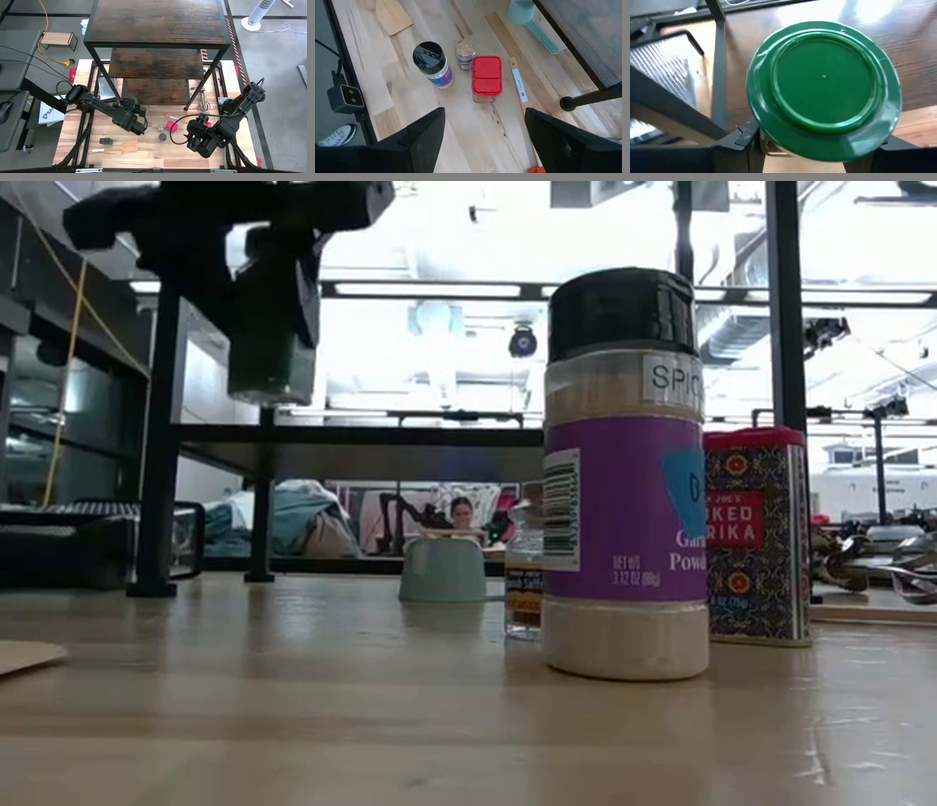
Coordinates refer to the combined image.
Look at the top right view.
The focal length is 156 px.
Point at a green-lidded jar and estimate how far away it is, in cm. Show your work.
Position in the image: (825, 89)
Edge pixels: (747, 91), (901, 91)
Span in pixels = 901 − 747 = 154 px
Physical span ≈ 6.3 cm
Distance = focal length × physical span / span in pixels = 156 × 6.3 / 154 = 6.4 cm
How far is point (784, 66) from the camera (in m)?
0.066
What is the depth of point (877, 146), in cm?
5.4
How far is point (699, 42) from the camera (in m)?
0.374
